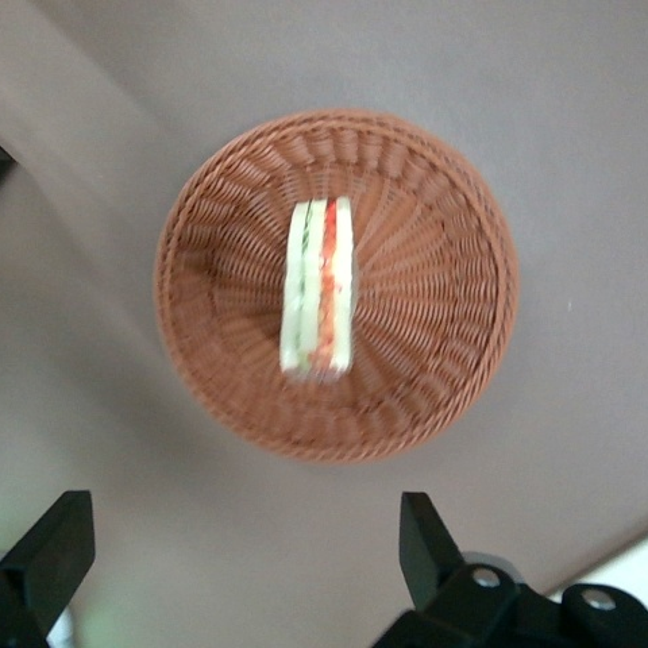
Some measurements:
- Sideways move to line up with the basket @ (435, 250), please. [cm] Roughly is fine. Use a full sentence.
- The left/right displacement of the basket @ (435, 250) relative to the tool tip is 14 centimeters to the right.
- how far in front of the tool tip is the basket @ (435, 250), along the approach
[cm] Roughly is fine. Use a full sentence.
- The remaining forward travel before the fingers are even with the basket @ (435, 250) is 30 centimeters.
